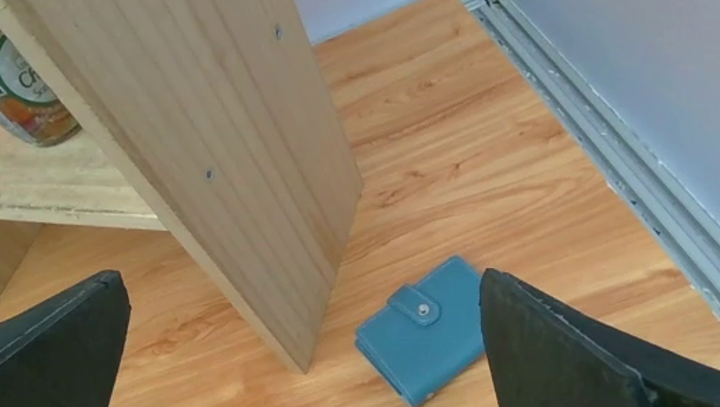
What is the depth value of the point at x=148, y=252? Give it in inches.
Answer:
23.7in.
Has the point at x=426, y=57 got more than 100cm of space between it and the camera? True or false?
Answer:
False.
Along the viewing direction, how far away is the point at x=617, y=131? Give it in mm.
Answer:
580mm.
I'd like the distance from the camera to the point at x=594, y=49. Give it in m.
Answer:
0.592m.
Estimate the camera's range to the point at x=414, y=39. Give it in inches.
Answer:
27.7in.
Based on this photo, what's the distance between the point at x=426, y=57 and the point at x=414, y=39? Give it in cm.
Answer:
3.8cm.
